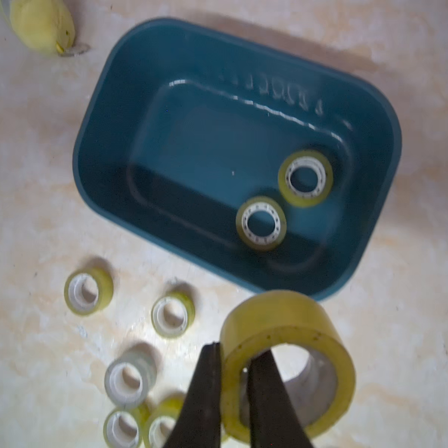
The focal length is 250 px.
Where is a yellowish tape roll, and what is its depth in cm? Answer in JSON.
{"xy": [87, 299], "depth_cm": 28.0}
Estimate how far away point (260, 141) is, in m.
0.26
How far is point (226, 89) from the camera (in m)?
0.26
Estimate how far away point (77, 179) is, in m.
0.21
